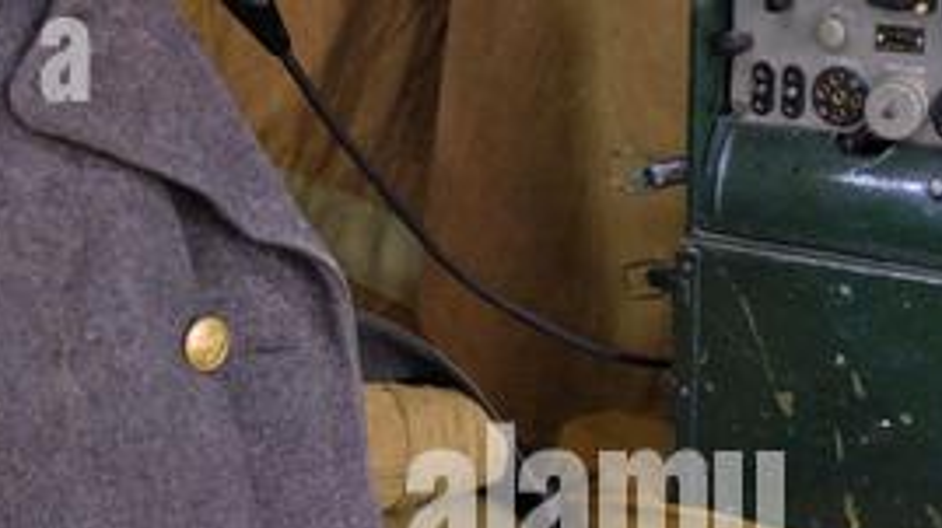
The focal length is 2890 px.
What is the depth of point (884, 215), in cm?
175.2
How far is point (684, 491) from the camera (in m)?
1.905
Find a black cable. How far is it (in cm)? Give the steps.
Pixel: (439, 250)
Edges: (278, 57), (667, 368)
Apparent size = sqrt((667 - 278)^2 + (368 - 57)^2) = 498 px
True size ≈ 34.0 cm
Distance from the camera = focal length * true size / apparent size = 2890 * 34.0 / 498 = 197.3 cm
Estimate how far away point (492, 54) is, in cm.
217.5
